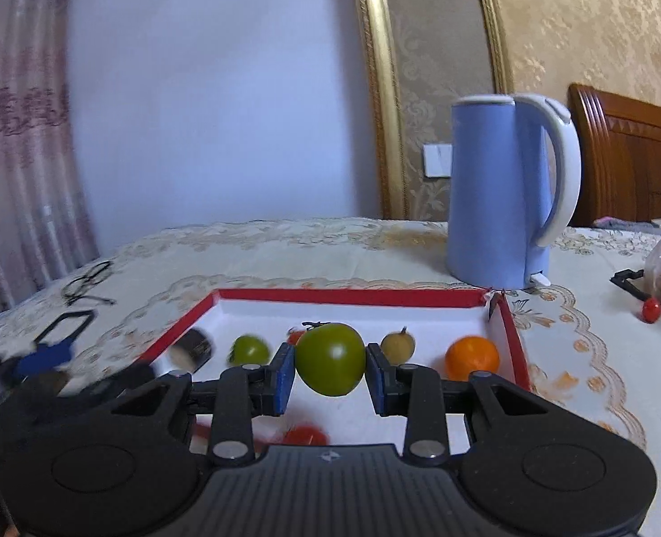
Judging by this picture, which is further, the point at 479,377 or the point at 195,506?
the point at 479,377

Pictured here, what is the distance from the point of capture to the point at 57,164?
1018mm

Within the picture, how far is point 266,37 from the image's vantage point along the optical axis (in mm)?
869

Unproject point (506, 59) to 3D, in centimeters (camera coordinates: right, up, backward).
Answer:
(49.8, 58.9, -71.4)

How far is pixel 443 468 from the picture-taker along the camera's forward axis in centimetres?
5.2

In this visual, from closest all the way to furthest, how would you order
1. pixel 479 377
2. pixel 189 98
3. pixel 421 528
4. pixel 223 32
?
1. pixel 421 528
2. pixel 479 377
3. pixel 223 32
4. pixel 189 98

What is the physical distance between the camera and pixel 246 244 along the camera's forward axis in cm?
65.2

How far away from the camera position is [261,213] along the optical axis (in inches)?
43.29

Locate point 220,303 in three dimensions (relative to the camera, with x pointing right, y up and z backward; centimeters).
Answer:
(-13.5, -4.2, -39.6)

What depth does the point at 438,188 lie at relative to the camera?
2.956ft

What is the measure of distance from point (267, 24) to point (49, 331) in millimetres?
1025

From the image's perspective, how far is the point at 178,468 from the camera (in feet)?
0.155

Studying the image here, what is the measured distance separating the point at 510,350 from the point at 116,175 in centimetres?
139.3

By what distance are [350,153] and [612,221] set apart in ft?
2.752

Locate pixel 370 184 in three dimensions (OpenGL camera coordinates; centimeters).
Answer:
(12.5, 26.2, -101.7)

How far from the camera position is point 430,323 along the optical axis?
32.8 centimetres

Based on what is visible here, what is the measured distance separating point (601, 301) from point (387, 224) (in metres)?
0.450

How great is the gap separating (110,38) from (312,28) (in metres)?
0.836

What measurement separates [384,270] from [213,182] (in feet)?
2.720

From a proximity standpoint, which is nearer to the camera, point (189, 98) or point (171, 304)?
point (171, 304)

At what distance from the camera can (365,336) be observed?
325 mm

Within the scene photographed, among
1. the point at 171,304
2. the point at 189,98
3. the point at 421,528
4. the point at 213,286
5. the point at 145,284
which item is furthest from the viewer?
the point at 189,98

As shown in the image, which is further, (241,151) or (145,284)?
(241,151)
